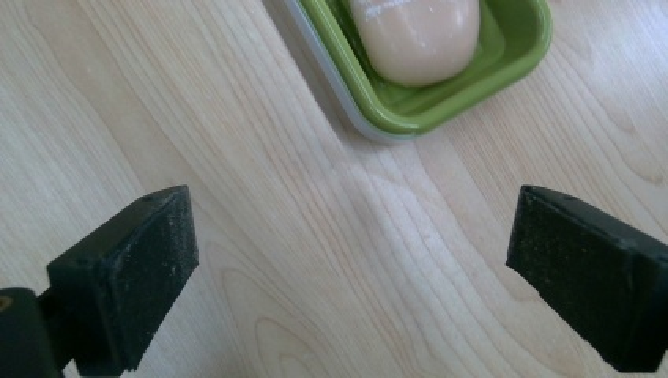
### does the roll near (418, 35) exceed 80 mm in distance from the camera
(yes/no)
Yes.

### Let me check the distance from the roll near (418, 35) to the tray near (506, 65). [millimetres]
41

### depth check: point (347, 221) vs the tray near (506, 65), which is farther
point (347, 221)

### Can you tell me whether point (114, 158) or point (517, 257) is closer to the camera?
point (517, 257)

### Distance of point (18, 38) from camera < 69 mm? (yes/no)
No.

